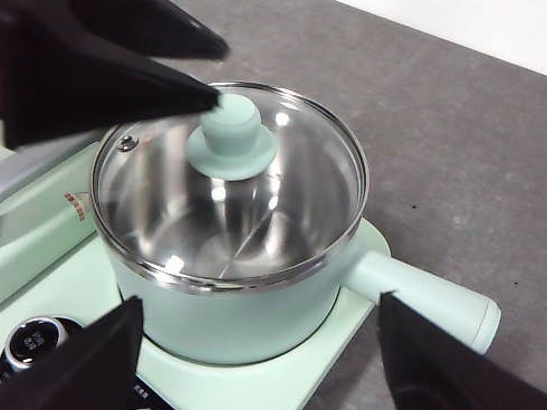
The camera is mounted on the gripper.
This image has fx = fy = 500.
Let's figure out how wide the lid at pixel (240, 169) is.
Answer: 15.4 cm
